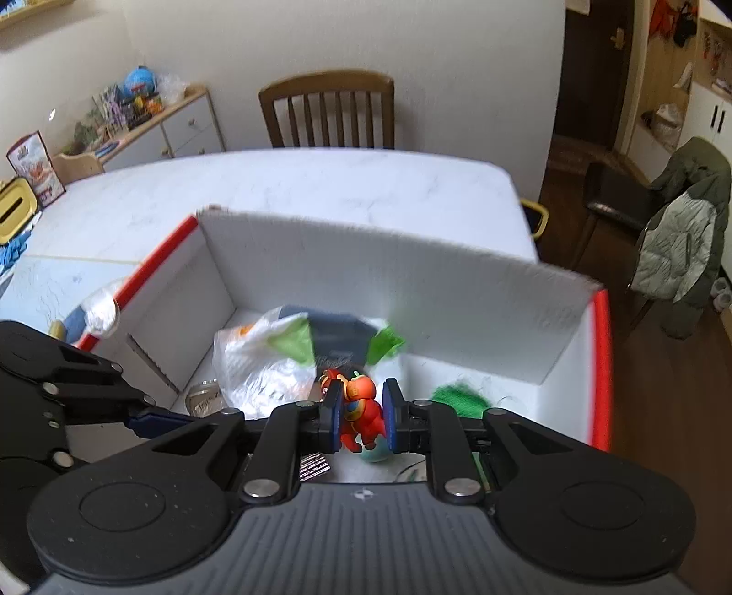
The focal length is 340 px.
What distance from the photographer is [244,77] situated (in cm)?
101.1

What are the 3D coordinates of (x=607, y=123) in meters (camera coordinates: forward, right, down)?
(1.939, 1.971, -1.467)

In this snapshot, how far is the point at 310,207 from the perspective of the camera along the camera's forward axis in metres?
0.413

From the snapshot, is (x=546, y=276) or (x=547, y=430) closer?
(x=547, y=430)

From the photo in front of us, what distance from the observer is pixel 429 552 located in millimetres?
41

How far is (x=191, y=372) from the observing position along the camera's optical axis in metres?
0.261

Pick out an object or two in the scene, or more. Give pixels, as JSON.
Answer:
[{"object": "teal ball", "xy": [375, 453]}]

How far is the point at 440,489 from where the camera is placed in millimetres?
55

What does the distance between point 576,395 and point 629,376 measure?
3.962 feet

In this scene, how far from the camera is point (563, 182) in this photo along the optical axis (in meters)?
1.821

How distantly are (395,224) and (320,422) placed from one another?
0.312 m

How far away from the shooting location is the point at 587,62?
162.4 centimetres

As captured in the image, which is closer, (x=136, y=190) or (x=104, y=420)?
(x=104, y=420)

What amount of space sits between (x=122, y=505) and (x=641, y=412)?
1347 mm

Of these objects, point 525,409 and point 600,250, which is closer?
point 525,409

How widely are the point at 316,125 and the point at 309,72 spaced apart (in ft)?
0.676

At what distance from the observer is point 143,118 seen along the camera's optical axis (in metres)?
0.871

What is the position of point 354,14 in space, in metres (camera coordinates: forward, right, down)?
(0.797, -0.025, -0.925)
